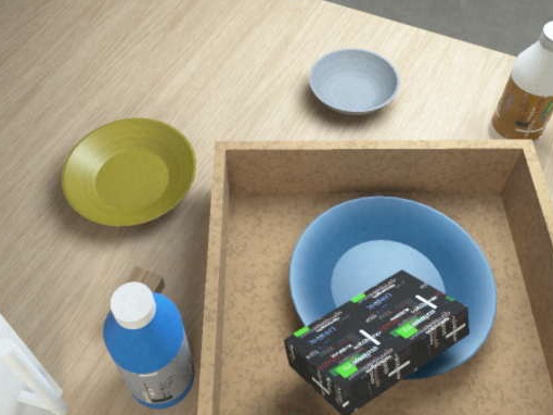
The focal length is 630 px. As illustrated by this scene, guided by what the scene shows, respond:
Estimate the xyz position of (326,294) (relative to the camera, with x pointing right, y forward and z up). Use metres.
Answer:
(0.046, 0.593, -0.080)

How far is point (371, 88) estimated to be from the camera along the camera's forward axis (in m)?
0.75

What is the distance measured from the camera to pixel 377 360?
19.22 inches

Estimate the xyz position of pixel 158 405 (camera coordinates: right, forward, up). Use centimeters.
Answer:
(-10.0, 53.3, -16.7)

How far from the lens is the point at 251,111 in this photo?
73.2 centimetres

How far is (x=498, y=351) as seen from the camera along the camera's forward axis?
0.57m

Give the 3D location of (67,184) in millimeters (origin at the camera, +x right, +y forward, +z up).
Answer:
(-220, 646, 24)

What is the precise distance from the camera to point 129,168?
2.226ft

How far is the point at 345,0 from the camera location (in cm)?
217.1

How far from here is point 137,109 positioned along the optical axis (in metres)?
0.73

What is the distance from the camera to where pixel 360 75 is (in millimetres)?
757

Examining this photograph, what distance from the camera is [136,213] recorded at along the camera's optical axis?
0.64 metres
